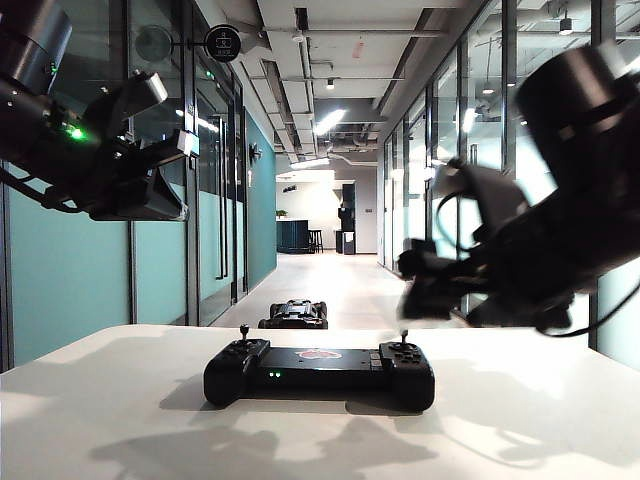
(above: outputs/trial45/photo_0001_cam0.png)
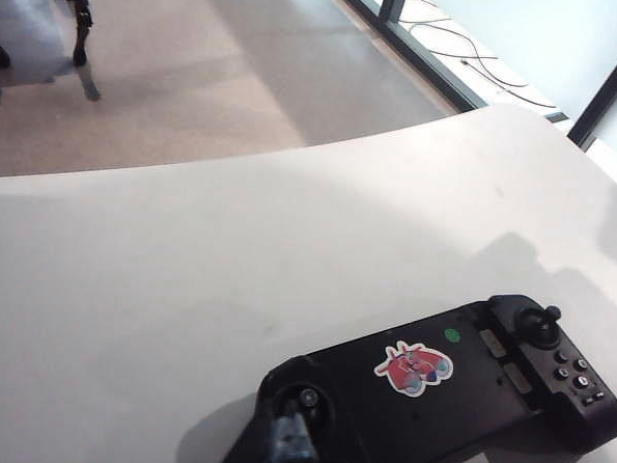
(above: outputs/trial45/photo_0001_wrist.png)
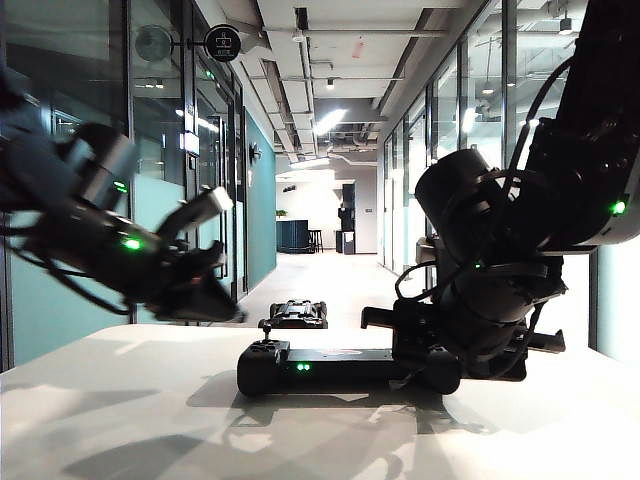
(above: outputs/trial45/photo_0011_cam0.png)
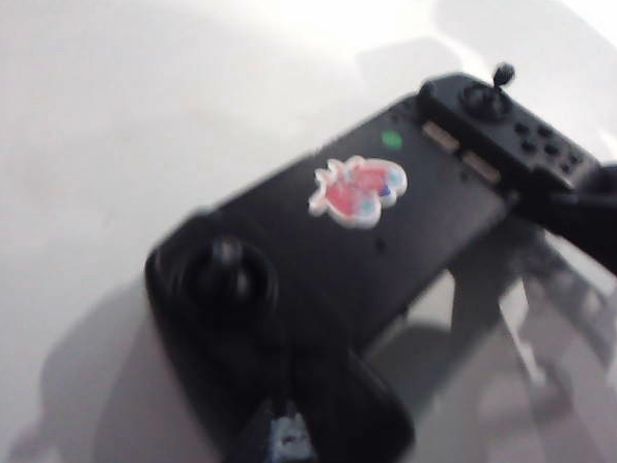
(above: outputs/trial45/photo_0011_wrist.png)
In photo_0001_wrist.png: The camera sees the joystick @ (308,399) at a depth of 25 cm.
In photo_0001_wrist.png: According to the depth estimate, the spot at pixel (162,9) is 204 cm from the camera.
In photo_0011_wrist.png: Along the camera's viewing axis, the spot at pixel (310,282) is 17 cm out.
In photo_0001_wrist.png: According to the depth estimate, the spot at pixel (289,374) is 26 cm from the camera.
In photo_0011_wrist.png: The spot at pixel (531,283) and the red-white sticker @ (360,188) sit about 11 cm from each other.
